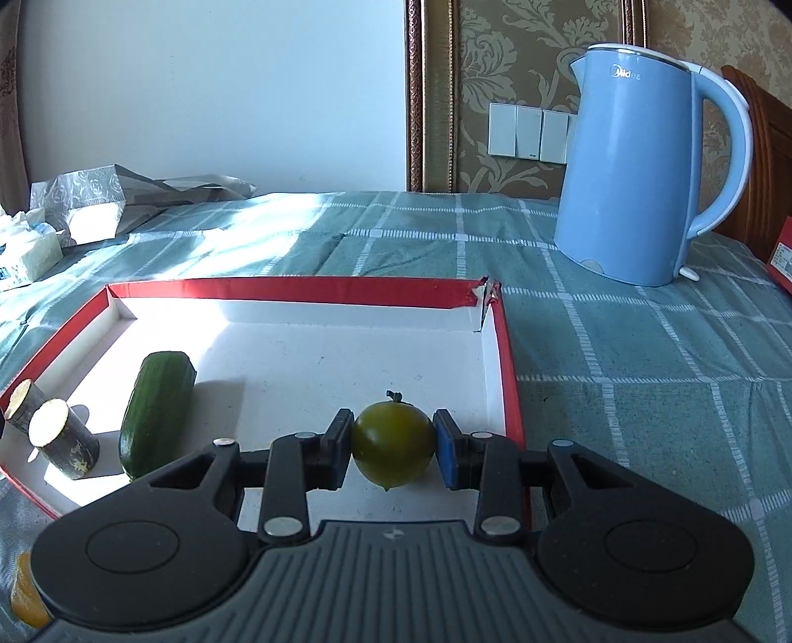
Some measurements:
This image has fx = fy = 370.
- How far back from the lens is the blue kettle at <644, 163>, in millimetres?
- 252 mm, roughly.
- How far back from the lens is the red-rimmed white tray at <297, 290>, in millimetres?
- 238 mm, roughly.
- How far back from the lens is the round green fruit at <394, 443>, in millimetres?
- 118 mm, roughly.
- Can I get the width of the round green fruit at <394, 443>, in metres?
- 0.031 m, roughly.
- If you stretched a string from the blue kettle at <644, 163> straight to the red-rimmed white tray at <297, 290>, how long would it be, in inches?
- Estimated: 12.3 in.
